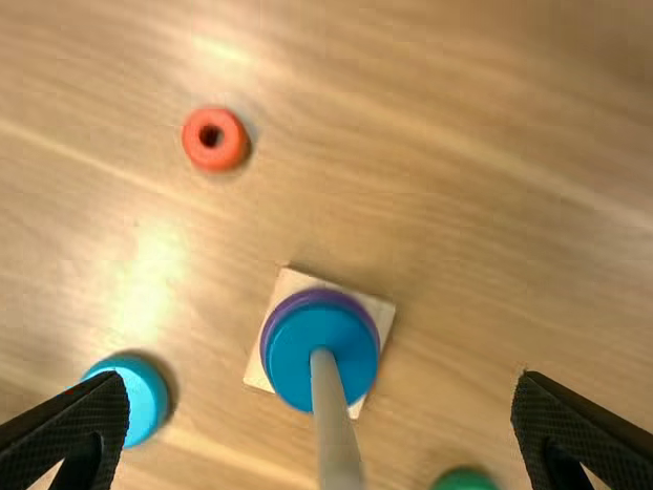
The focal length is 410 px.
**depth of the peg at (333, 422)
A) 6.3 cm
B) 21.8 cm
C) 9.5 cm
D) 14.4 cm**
D) 14.4 cm

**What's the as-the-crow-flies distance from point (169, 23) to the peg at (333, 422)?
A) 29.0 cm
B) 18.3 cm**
A) 29.0 cm

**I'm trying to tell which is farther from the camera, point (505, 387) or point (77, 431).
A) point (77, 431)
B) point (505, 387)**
B) point (505, 387)

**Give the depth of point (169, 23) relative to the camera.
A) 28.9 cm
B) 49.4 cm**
A) 28.9 cm

